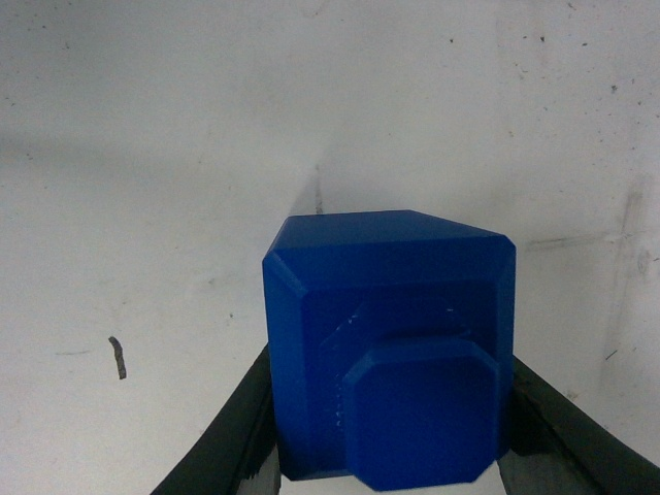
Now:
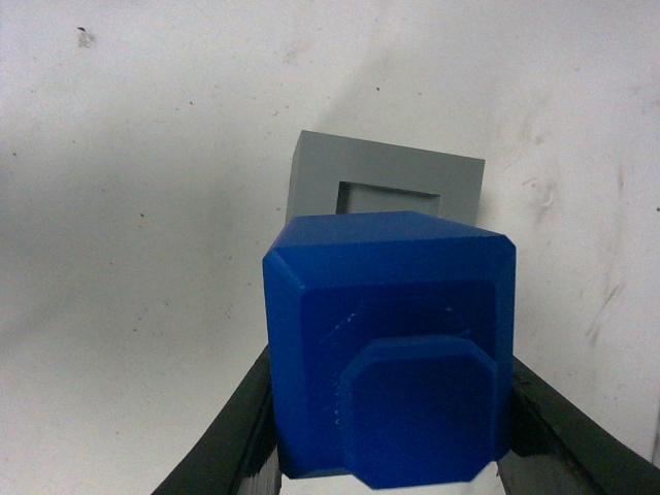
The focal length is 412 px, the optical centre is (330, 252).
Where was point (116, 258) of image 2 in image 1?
out of view
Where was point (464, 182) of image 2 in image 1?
out of view
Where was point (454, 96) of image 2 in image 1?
out of view
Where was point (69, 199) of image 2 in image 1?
out of view
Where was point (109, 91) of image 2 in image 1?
out of view
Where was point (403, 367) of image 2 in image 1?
on the gripper
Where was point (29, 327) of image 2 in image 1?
out of view
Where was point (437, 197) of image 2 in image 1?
out of view
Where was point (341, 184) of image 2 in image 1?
out of view
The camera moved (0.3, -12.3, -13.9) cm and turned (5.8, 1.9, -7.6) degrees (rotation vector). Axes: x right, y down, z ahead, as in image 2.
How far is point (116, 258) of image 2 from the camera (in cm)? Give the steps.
Same point in image 1: out of view, so can't triangulate
Estimated depth: about 24.7 cm
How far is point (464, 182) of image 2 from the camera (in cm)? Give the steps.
Same point in image 1: out of view, so can't triangulate
Estimated depth: about 20.4 cm
